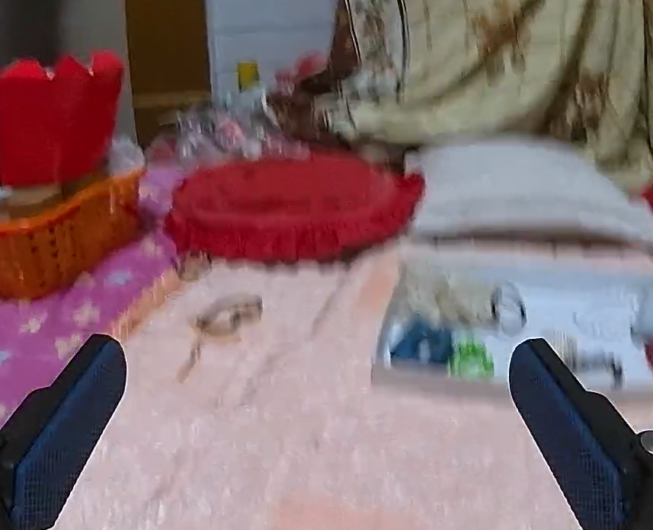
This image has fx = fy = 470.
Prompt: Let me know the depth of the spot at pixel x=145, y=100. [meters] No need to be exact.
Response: Approximately 1.49 m.

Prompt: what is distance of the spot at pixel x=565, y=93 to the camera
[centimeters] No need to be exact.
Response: Its depth is about 102 cm.

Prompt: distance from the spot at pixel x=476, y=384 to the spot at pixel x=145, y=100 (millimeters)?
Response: My estimate is 1510 mm.

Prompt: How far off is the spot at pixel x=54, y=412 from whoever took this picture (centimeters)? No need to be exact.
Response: That's 8 cm.

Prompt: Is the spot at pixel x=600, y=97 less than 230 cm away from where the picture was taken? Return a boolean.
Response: true

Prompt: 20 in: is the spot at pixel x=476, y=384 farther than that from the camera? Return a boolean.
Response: false

